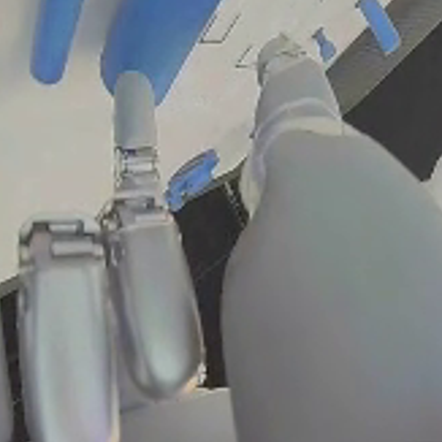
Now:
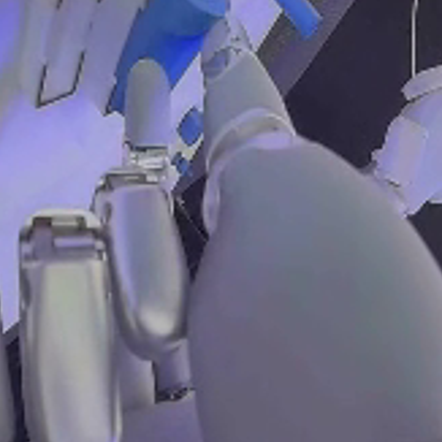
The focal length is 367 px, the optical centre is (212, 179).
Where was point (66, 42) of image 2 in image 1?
[232, 0]
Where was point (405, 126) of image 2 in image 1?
out of view
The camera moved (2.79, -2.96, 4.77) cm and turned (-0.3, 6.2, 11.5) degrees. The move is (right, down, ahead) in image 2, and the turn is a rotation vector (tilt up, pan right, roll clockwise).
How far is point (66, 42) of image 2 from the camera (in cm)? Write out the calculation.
Same point in image 1: (232, 0)
Lens distortion: too large to triangulate
Depth by eye ≈ 11.6 cm
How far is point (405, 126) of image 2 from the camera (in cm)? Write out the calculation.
Same point in image 1: out of view, so can't triangulate
Depth by eye ≈ 30.6 cm
